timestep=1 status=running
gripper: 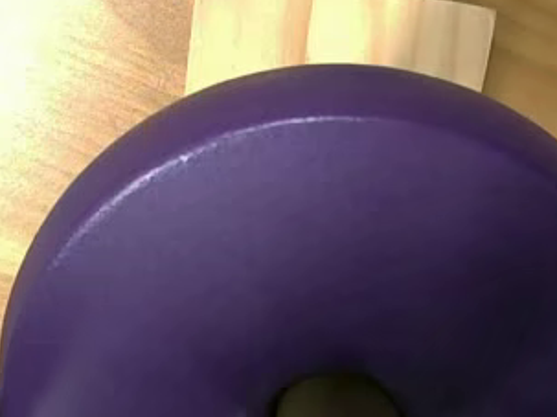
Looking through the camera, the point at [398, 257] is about 6.9 centimetres away.
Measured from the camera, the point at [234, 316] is 7.2 centimetres away.
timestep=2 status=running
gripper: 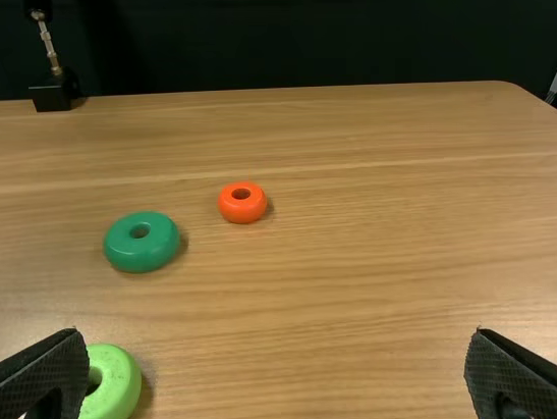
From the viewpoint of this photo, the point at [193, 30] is 65.7 centimetres away.
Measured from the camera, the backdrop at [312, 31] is 67.7 centimetres away.
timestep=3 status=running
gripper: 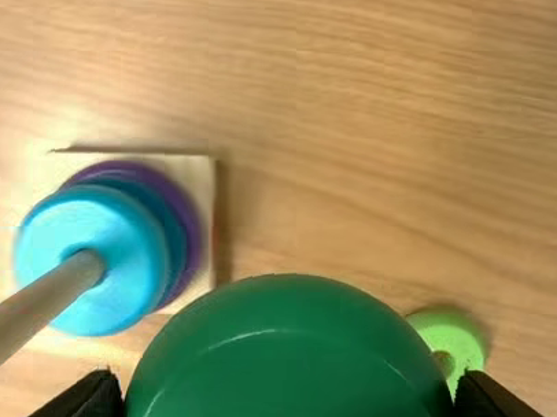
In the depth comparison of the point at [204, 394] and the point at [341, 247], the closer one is the point at [204, 394].
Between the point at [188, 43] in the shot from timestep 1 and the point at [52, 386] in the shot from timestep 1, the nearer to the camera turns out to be the point at [52, 386] in the shot from timestep 1.
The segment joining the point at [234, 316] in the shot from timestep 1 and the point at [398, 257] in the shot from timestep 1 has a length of 1.7 centimetres.
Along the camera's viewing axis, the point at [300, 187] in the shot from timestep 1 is 6.8 centimetres out.
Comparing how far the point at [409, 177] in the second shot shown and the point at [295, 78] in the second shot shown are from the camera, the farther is the point at [295, 78] in the second shot shown.
